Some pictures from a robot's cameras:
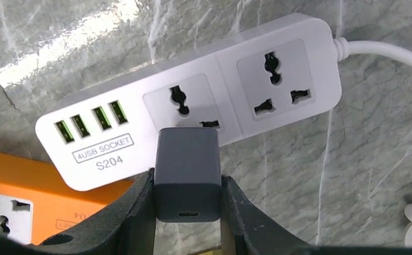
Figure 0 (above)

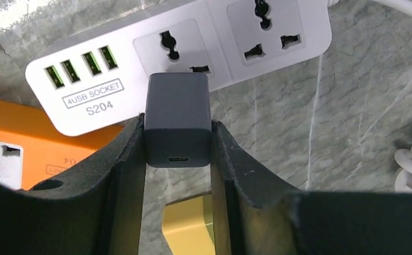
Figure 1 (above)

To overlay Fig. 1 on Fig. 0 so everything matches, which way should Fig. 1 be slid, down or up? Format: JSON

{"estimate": "down"}

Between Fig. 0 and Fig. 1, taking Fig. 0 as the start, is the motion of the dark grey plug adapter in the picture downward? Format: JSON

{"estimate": "no"}

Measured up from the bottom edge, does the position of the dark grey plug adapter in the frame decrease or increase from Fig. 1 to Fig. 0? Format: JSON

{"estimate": "decrease"}

